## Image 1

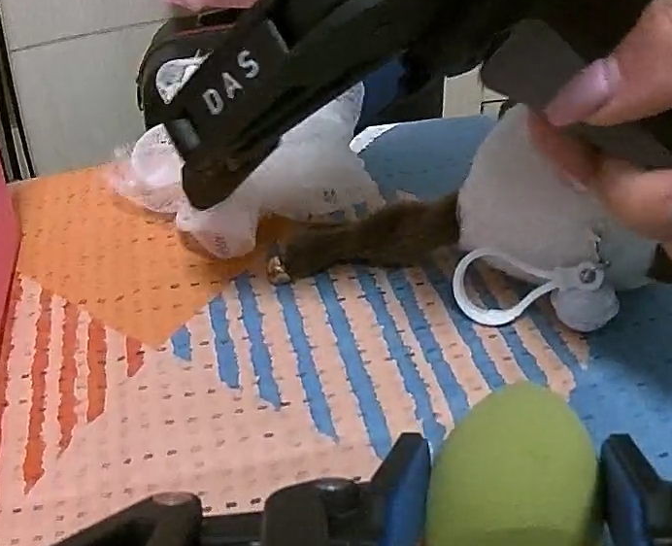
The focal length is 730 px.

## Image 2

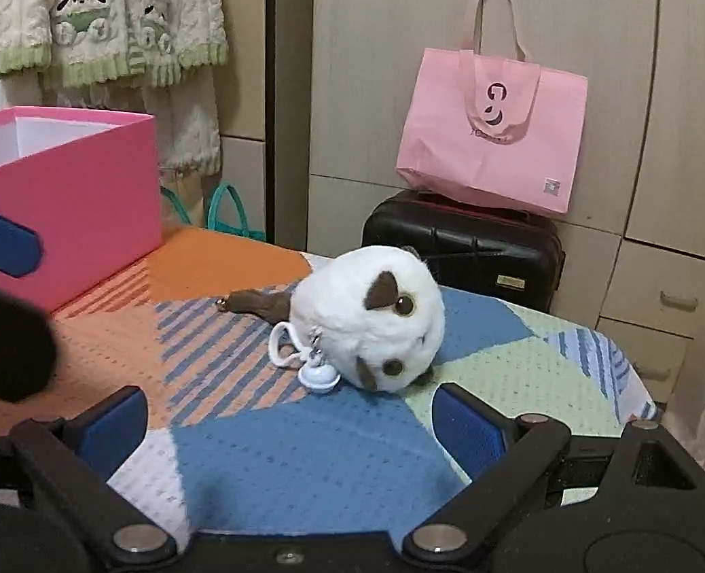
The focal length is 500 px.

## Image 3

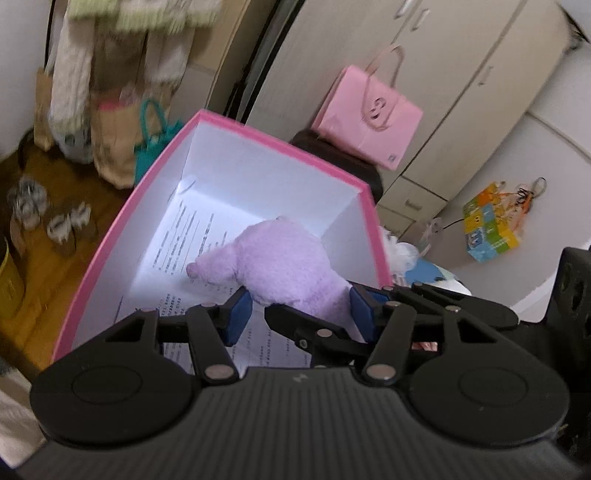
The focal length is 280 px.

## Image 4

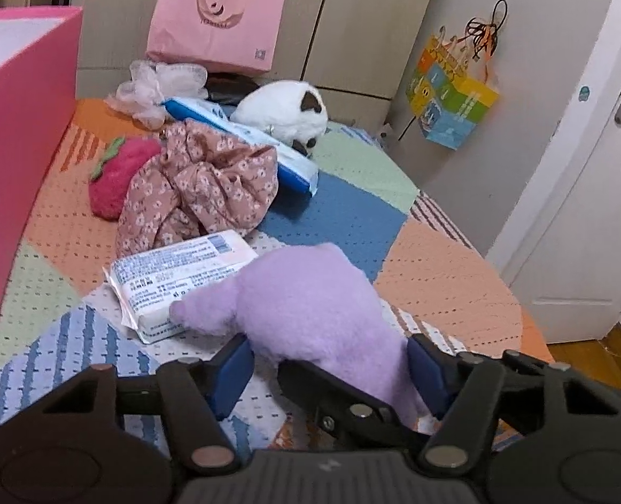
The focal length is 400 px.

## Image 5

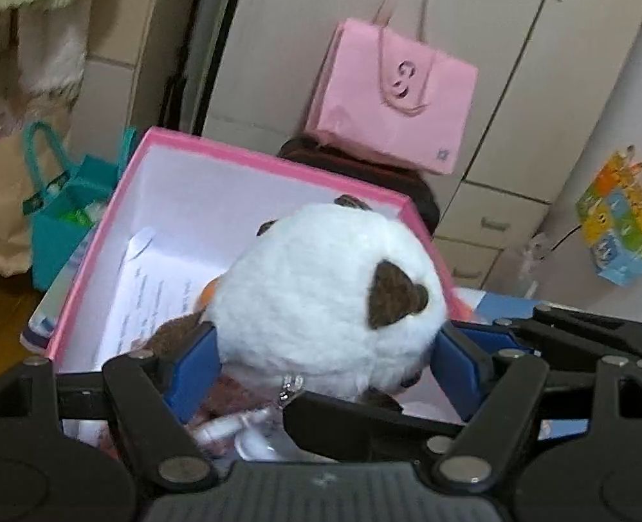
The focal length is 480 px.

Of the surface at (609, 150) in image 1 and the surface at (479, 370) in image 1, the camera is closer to the surface at (609, 150) in image 1.
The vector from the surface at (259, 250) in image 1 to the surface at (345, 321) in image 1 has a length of 49 mm.
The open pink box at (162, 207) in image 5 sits 349 mm from the camera.
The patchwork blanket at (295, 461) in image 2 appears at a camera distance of 219 mm.
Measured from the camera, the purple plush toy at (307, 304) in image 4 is 145 mm away.
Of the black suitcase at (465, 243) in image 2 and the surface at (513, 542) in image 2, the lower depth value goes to the surface at (513, 542) in image 2.
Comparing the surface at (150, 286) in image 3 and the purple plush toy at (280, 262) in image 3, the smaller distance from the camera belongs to the purple plush toy at (280, 262) in image 3.
